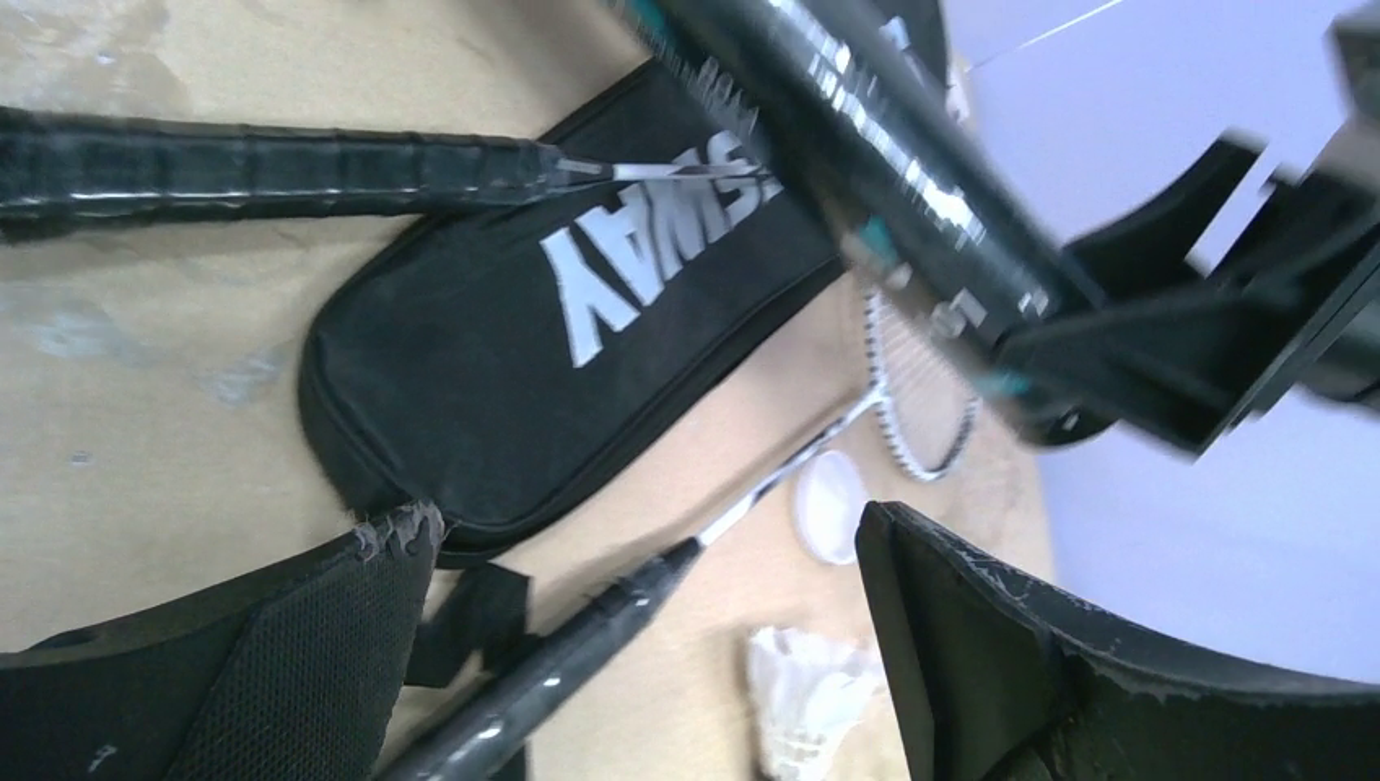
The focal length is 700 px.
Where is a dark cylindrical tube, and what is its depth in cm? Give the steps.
Position in the image: (793, 69)
Endpoints: (833, 233), (952, 122)
Span in pixels = √((952 − 833)² + (233 − 122)²) = 163 px
True span ≈ 5.6 cm
Depth = focal length × true span ÷ span in pixels = 700 × 5.6 ÷ 163 = 24.0 cm
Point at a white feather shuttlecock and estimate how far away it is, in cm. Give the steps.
Position in the image: (817, 679)
Endpoints: (754, 704), (868, 704)
Span in pixels = 868 − 754 = 114 px
True span ≈ 5.1 cm
Depth = focal length × true span ÷ span in pixels = 700 × 5.1 ÷ 114 = 31.3 cm
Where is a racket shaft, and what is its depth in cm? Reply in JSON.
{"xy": [93, 170], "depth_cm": 15.1}
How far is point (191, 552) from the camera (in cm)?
17.8
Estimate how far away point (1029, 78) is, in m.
0.849
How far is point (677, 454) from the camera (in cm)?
32.8
